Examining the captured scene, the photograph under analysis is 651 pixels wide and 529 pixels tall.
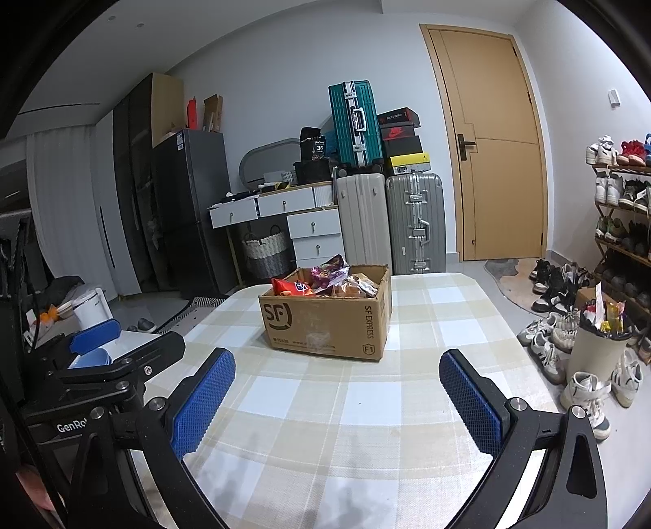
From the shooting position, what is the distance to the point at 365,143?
1.598 metres

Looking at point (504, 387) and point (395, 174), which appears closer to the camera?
point (504, 387)

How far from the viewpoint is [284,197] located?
1.733 meters

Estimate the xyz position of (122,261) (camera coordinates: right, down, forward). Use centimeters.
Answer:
(-285.2, -28.0, 240.8)

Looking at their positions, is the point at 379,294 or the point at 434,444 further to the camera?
the point at 379,294

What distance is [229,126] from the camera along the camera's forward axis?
2075 mm

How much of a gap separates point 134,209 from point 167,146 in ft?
3.273

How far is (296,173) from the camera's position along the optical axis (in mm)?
1764

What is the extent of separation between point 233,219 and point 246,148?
2.997ft

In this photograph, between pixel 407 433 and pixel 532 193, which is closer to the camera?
pixel 407 433

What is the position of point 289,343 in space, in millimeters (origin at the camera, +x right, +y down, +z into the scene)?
(-83, 107, 426)

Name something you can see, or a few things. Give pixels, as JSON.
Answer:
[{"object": "white bin", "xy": [598, 350]}]

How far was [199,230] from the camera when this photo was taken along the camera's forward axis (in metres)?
1.895

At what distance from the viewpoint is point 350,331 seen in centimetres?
38.0

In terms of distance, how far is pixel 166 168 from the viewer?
68.79 inches

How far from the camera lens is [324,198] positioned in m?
1.710

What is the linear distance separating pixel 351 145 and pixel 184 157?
1.426m

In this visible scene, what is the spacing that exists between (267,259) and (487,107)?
2489mm
